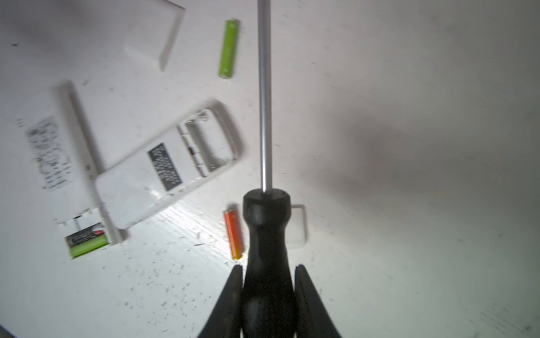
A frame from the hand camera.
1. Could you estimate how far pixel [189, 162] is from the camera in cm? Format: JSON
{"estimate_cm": 16}
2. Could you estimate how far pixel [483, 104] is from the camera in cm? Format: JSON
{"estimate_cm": 15}
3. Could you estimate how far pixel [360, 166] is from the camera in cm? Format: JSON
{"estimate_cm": 16}
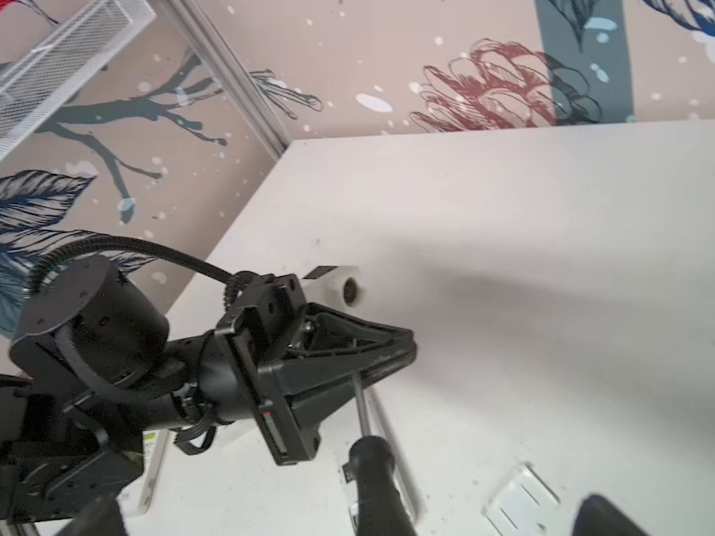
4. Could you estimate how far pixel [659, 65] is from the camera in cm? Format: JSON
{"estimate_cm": 47}
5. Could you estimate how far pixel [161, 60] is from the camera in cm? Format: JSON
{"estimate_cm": 76}
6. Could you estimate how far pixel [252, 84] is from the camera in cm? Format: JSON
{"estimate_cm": 85}
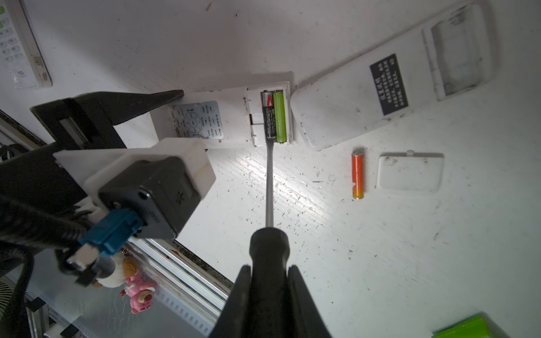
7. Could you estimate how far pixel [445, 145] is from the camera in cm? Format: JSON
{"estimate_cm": 16}
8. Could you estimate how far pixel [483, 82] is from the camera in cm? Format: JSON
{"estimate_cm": 13}
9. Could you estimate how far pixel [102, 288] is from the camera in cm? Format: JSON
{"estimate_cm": 41}
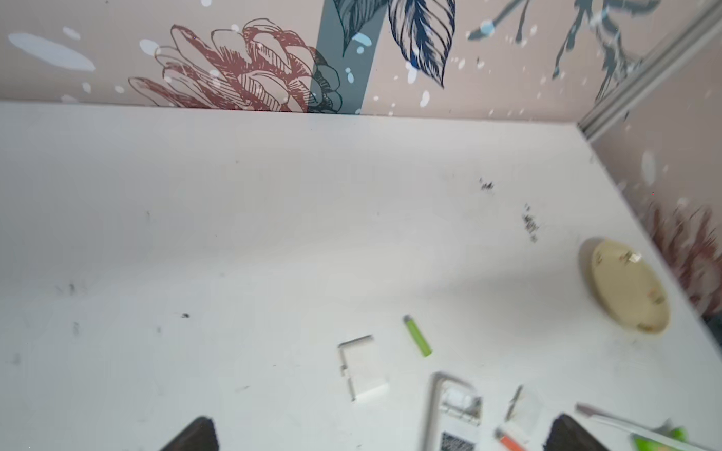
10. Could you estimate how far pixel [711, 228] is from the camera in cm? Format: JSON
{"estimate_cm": 59}
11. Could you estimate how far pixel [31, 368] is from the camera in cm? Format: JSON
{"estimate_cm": 29}
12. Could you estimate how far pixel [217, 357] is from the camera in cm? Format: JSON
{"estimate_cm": 34}
